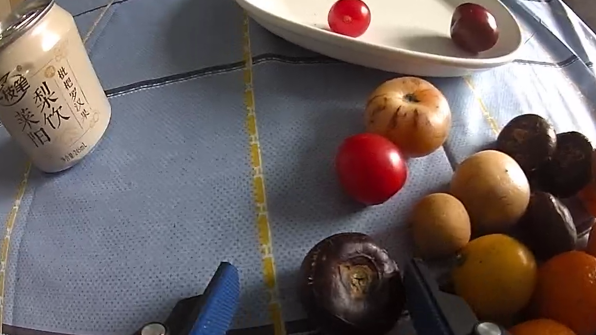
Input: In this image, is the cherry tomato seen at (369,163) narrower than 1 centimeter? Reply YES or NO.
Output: NO
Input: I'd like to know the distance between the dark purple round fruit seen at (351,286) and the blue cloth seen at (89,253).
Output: 12.5 centimeters
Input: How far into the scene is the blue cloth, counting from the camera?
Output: 12.6 centimeters
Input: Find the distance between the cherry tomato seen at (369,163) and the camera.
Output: 13.4 centimeters
